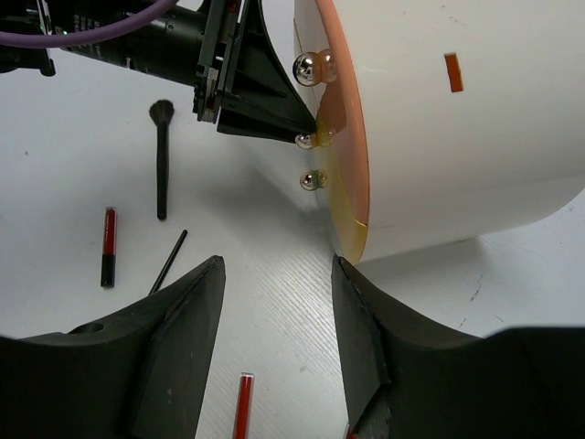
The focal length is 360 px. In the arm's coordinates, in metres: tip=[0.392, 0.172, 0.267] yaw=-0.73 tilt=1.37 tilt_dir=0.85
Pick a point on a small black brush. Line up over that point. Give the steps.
Small black brush: at (161, 110)
Spot straight below the gripper: (302, 353)
Offset right in the image: about -0.199 m
Offset up in the image: about 0.325 m
Image right, in the arm's axes = (cos(yaw), sin(yaw)) = (cos(-0.73), sin(-0.73)) = (0.745, -0.667)
Image up, in the arm's axes = (-sin(yaw), cos(yaw)) = (0.667, 0.745)
Move = offset right * image right + offset up * image up = -0.199 * (0.745, -0.667) + 0.325 * (0.667, 0.745) = (0.069, 0.375) m
New position = tip + move = (0.392, 0.172) + (0.069, 0.375) = (0.461, 0.547) m
Distance to move = sqrt(0.069^2 + 0.375^2) = 0.381 m
Already lined up (within 0.02 m)? 0.381 >= 0.02, so no
